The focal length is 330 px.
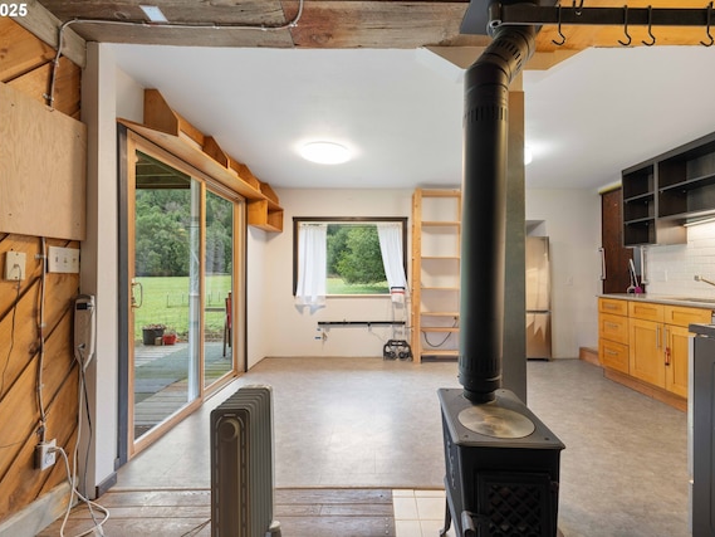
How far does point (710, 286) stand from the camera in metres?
3.14

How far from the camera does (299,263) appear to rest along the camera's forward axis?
4.89 m

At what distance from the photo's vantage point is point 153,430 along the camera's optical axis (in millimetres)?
2460

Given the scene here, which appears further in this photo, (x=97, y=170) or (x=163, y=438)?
(x=163, y=438)

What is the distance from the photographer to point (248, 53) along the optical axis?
1888 mm

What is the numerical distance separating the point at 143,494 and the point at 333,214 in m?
3.75

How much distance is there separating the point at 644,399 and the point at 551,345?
1.48 meters

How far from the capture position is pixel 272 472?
4.89 feet

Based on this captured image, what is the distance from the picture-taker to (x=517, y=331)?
5.11 feet

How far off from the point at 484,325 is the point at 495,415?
1.02 feet

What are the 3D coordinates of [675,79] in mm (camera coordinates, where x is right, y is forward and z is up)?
(2041, 2024, 1208)

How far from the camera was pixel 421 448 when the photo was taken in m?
2.23

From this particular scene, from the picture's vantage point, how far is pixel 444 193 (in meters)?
4.54

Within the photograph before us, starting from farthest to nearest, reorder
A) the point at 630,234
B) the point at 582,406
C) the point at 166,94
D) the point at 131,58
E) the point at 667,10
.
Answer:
the point at 630,234 → the point at 582,406 → the point at 166,94 → the point at 131,58 → the point at 667,10

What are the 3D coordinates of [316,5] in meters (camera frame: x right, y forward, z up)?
(-0.18, 1.46, 1.15)

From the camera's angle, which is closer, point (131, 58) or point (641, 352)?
point (131, 58)

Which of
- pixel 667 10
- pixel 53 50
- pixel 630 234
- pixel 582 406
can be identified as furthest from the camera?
pixel 630 234

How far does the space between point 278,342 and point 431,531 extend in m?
3.71

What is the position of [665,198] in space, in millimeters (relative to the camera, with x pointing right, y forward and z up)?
(3269, 3353, 746)

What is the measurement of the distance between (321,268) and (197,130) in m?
2.45

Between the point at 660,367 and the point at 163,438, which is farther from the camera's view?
the point at 660,367

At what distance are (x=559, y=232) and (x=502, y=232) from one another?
4227mm

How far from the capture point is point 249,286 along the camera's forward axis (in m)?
4.28
